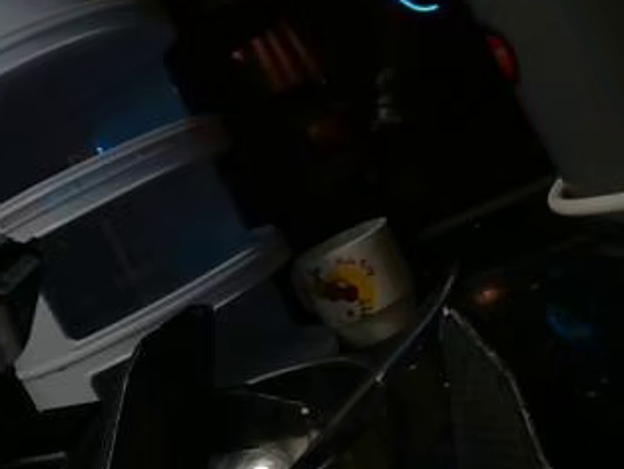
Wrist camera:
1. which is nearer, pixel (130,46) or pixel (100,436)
pixel (100,436)
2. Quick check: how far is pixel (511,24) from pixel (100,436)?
~49.8 cm
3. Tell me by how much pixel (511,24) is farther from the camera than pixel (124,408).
~44.5 cm
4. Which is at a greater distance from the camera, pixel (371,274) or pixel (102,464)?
pixel (371,274)
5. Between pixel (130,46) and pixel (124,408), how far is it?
~53.6 cm
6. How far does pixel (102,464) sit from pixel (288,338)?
~61.7 cm
